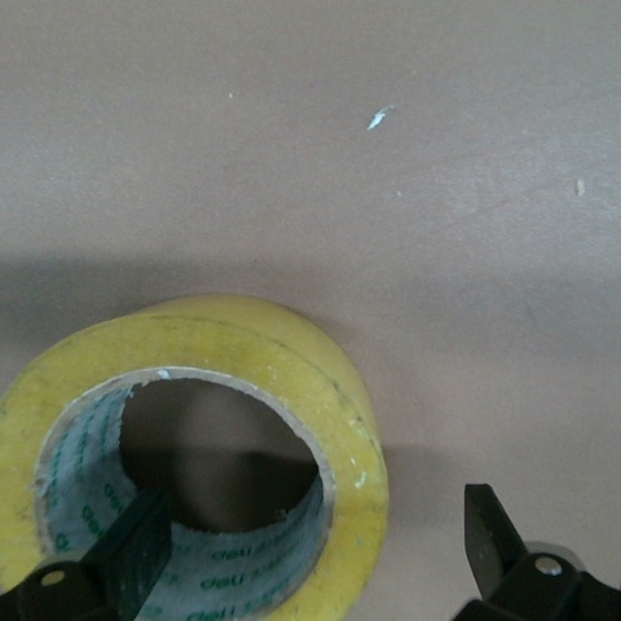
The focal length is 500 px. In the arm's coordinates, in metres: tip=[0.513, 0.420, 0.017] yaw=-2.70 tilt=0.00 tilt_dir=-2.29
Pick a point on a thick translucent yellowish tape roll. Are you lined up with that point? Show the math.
Thick translucent yellowish tape roll: at (53, 484)
Where the gripper would land: (318, 494)
Error right in the picture ≈ -0.070 m
Error up in the picture ≈ 0.018 m
Picture right, in the arm's axes = (cos(yaw), sin(yaw)) = (cos(-2.70), sin(-2.70)) = (-0.904, -0.427)
Picture up, in the arm's axes = (-sin(yaw), cos(yaw)) = (0.427, -0.904)
Move = error right × picture right + error up × picture up = -0.070 × (-0.904, -0.427) + 0.018 × (0.427, -0.904) = (0.071, 0.014) m
New position = tip + move = (0.513, 0.420) + (0.071, 0.014) = (0.584, 0.434) m
Length of the move = √(0.071² + 0.014²) = 0.072 m
Lined up (within 0.02 m)? 0.072 ≥ 0.02, so no
